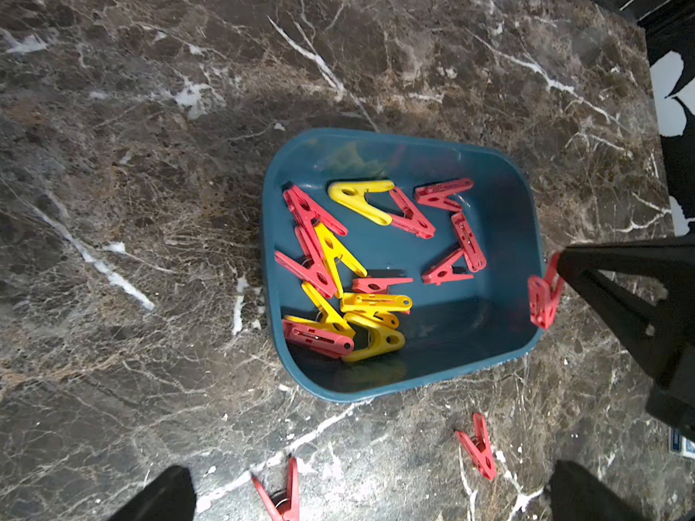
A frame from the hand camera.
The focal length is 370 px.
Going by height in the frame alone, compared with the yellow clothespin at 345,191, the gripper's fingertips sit lower.
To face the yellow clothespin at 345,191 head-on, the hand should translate 1.8 centimetres to the left and 0.6 centimetres up.
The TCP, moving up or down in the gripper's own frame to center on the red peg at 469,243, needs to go 4.9 centimetres down.
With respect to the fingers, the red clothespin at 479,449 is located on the right.
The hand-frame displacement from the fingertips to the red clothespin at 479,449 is 10.6 centimetres to the right, 20.8 centimetres down and 17.4 centimetres forward.
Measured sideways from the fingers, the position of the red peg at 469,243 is 9.8 centimetres to the right.
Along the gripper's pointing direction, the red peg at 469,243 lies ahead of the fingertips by 26.3 centimetres.
